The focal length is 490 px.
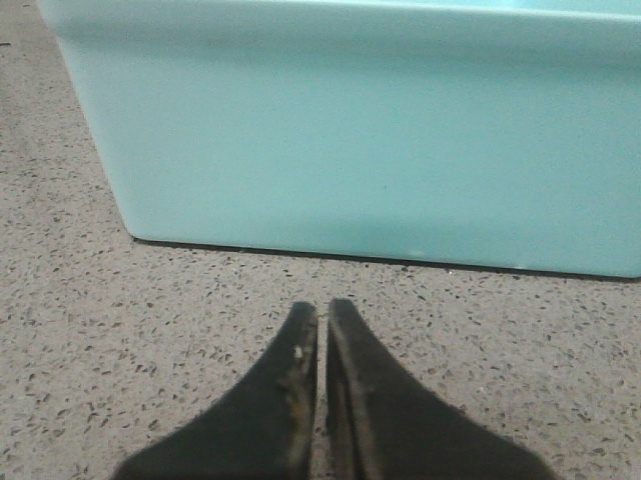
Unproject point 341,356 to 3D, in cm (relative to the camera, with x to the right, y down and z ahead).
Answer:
(0.3, 2.4, 8.6)

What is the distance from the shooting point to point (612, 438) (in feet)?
0.49

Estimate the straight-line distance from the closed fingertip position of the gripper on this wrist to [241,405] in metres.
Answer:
0.05

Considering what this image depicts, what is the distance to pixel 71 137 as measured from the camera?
293 millimetres

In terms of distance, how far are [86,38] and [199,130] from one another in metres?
0.04

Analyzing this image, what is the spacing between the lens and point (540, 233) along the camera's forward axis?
18.9cm

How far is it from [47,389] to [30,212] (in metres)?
0.11

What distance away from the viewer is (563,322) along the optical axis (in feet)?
0.61

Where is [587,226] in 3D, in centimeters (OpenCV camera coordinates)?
(9.9, 0.2, 18.5)

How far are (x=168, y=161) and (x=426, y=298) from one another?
11.0 cm

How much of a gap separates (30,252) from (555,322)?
21.0 centimetres

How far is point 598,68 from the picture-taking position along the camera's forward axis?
148 mm

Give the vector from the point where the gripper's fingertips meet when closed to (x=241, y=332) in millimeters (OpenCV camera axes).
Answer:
(-28, 7, 59)

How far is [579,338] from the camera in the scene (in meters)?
0.18

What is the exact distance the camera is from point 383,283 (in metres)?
0.20

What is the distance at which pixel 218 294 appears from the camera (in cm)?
19.0

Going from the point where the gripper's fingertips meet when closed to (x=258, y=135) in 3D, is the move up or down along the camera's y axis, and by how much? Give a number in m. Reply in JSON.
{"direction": "up", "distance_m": 0.062}

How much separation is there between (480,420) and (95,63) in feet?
0.54

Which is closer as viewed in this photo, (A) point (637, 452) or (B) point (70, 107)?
(A) point (637, 452)

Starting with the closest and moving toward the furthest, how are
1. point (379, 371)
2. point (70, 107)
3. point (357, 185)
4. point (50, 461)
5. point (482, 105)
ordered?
point (379, 371)
point (50, 461)
point (482, 105)
point (357, 185)
point (70, 107)

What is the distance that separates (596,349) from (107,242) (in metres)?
0.20

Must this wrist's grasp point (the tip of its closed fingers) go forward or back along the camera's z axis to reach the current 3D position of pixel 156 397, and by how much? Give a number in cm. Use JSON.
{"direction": "forward", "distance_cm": 3.7}

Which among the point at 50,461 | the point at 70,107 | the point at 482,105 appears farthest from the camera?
the point at 70,107

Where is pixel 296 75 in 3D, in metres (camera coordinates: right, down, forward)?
(-0.008, -0.046, 0.156)

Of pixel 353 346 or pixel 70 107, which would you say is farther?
pixel 70 107

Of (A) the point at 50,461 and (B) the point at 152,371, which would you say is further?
(B) the point at 152,371

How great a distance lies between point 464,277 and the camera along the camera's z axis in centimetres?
20.2
